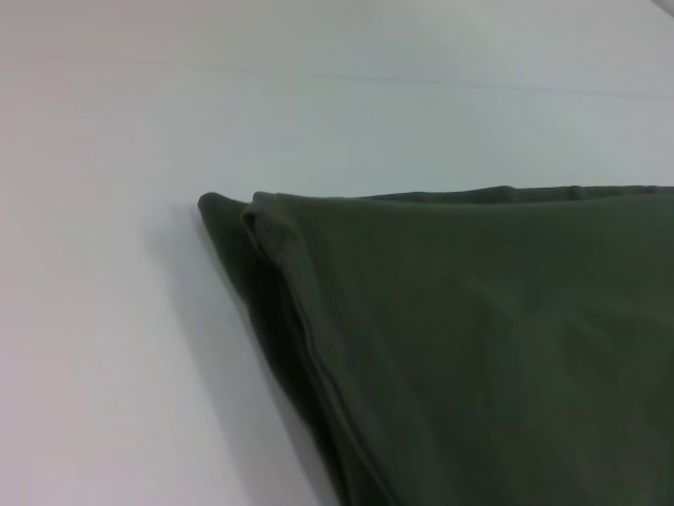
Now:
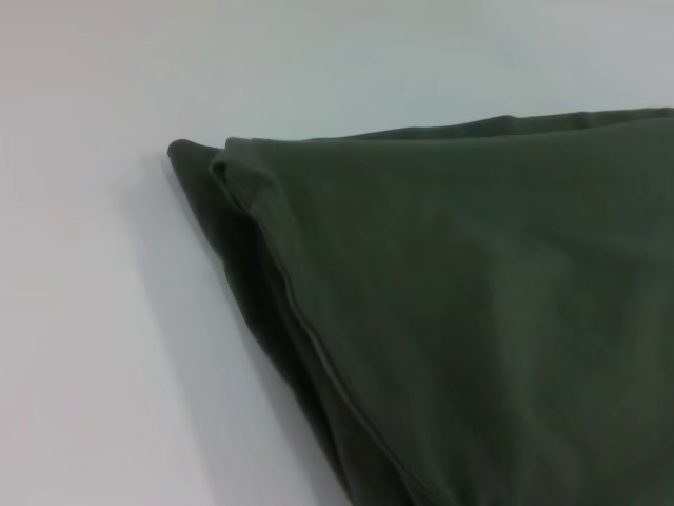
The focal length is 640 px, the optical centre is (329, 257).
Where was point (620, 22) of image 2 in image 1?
[588, 109]
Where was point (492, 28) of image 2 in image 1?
[464, 115]
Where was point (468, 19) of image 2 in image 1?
[441, 105]
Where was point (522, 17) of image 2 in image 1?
[493, 104]
